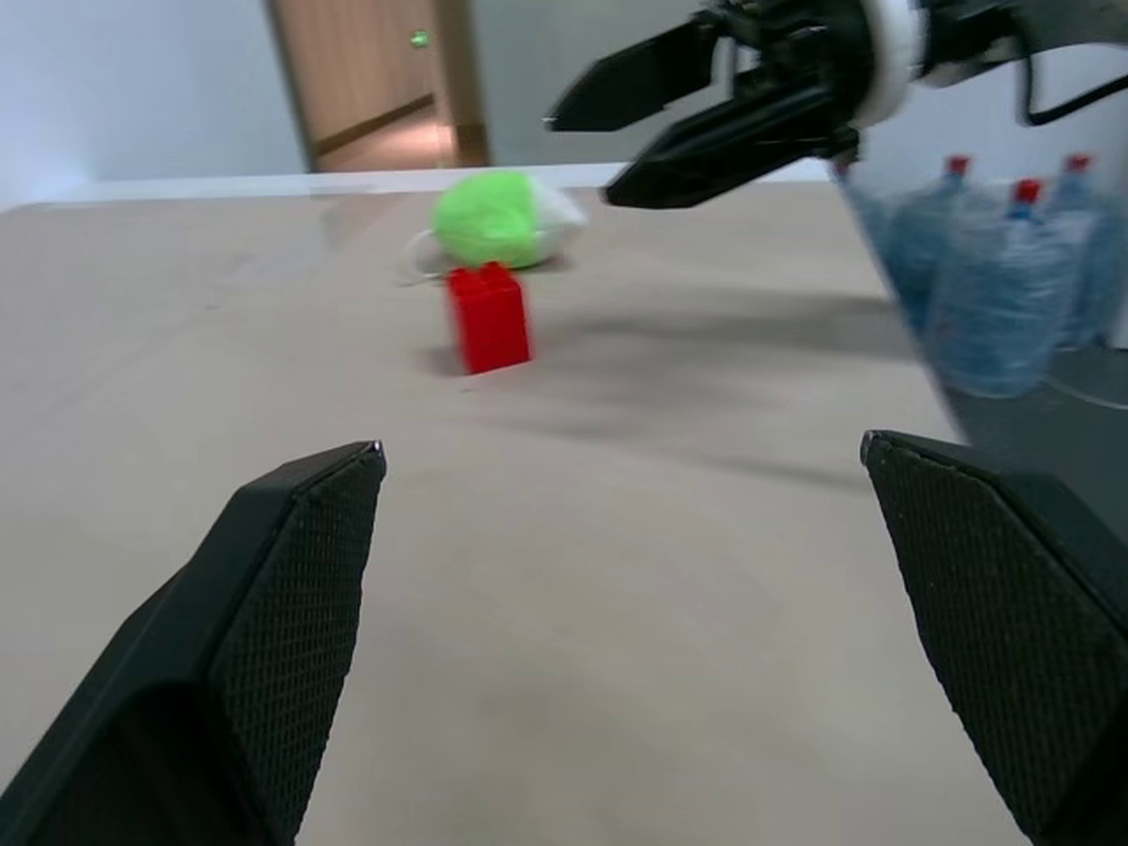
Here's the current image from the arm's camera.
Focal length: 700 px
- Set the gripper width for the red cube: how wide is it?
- 3.1 centimetres.
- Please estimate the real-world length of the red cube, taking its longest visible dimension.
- 4.4 centimetres.
